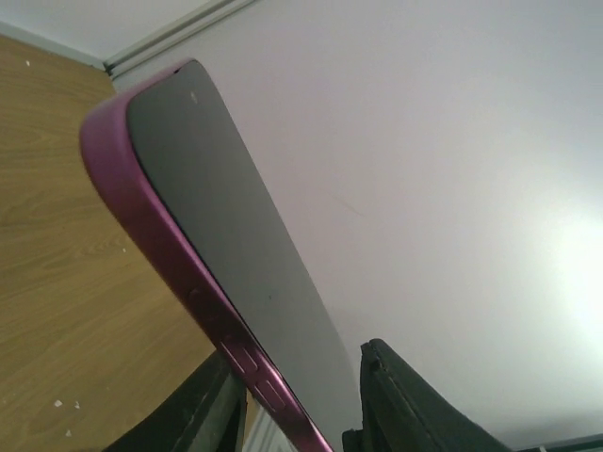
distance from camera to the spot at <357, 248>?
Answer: 0.70 metres
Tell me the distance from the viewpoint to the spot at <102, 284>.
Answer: 0.48 metres
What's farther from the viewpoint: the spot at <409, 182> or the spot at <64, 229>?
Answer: The spot at <409, 182>
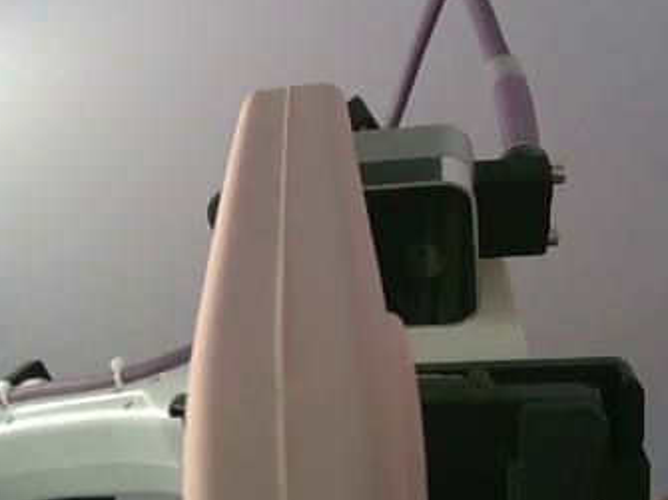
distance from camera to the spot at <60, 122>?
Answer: 0.76 metres
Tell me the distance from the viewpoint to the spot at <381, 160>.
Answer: 0.17 metres
